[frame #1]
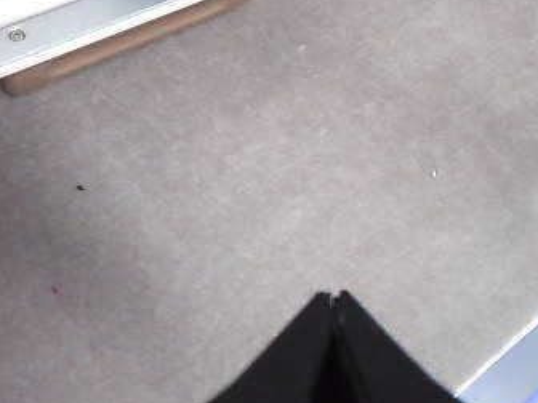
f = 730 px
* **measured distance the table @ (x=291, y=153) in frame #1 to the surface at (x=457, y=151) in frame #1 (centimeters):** 9.9
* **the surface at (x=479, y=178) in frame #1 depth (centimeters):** 40.5
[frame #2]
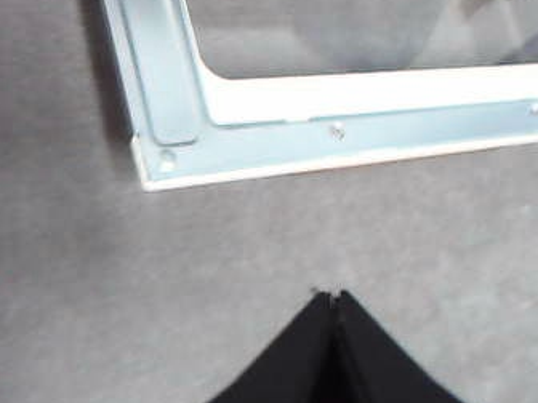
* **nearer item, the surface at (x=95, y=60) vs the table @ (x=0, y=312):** table @ (x=0, y=312)
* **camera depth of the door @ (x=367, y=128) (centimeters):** 31.2
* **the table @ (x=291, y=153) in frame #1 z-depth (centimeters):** 38.6
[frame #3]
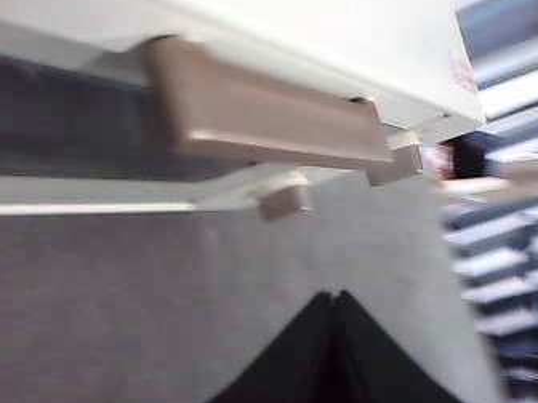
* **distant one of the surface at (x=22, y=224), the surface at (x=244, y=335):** surface at (x=244, y=335)
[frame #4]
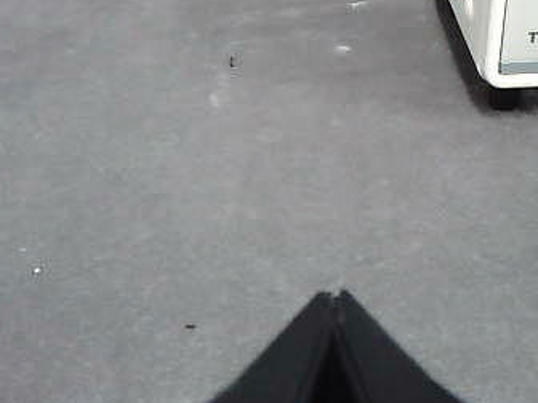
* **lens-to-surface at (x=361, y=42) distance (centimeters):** 50.6
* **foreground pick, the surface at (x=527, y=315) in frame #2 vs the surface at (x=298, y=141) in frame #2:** surface at (x=298, y=141) in frame #2
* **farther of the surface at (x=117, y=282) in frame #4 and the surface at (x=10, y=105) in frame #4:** surface at (x=10, y=105) in frame #4
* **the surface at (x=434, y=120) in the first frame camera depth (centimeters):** 41.4
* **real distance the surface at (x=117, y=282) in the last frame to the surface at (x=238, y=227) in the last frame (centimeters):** 6.0
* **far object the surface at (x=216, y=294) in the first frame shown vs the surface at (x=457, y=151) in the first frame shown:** surface at (x=457, y=151) in the first frame shown
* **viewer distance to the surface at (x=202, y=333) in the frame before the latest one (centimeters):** 47.2
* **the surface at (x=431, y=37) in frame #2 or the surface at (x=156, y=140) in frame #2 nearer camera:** surface at (x=156, y=140) in frame #2
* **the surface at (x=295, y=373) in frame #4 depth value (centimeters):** 9.9
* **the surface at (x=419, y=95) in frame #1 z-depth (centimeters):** 41.8
